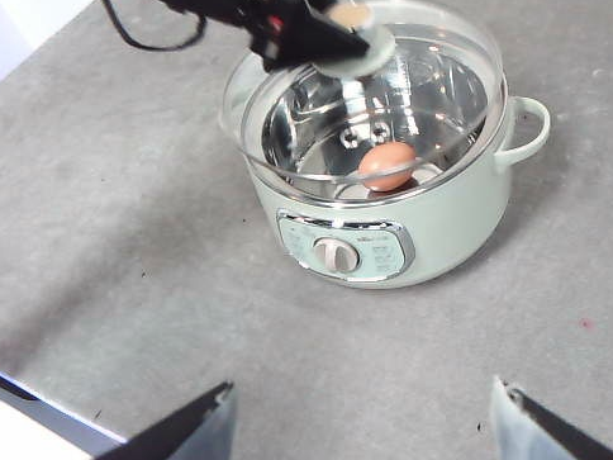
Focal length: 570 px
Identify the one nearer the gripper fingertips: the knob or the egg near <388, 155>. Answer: knob
